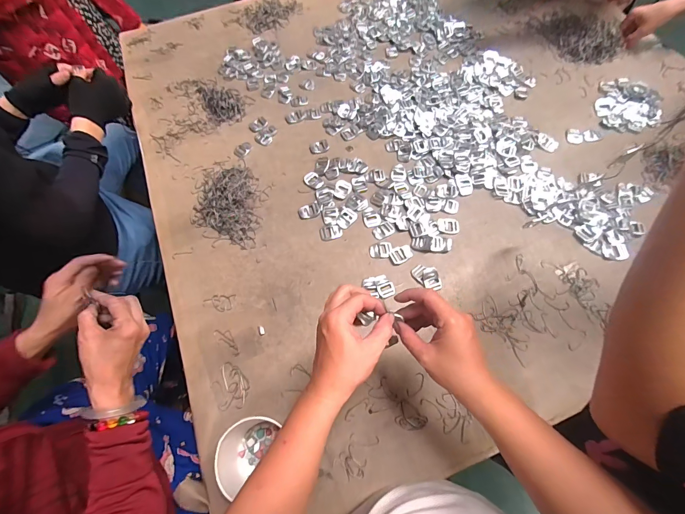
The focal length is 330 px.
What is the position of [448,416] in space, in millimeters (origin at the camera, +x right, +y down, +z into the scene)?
(152, 228, 467)

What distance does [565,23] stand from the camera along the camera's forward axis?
801 mm

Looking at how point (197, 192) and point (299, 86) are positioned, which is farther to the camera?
point (299, 86)

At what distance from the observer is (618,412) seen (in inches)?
10.50

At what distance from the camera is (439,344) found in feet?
1.094

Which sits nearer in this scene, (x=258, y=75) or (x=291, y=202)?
(x=291, y=202)

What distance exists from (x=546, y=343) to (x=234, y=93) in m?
0.806

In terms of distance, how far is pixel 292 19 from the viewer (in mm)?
870

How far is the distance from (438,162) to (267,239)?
0.369 m

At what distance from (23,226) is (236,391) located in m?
0.412

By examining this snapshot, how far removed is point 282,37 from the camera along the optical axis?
832mm

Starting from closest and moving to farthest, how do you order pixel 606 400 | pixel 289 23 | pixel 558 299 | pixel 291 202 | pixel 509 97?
pixel 606 400, pixel 558 299, pixel 291 202, pixel 509 97, pixel 289 23

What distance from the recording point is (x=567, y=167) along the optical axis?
2.088 ft

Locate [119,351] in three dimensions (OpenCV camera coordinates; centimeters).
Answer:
(-26.6, 11.2, 38.9)

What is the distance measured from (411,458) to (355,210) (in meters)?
0.407

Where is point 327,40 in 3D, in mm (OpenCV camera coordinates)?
(-37, -544, 821)

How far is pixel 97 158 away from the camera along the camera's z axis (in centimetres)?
58.2

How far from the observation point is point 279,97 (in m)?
0.752

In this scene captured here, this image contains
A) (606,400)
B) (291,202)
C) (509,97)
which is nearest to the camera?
(606,400)

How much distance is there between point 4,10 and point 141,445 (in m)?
0.897

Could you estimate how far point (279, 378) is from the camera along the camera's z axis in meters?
0.502

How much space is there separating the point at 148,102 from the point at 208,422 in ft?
2.330

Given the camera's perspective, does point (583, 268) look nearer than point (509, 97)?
Yes
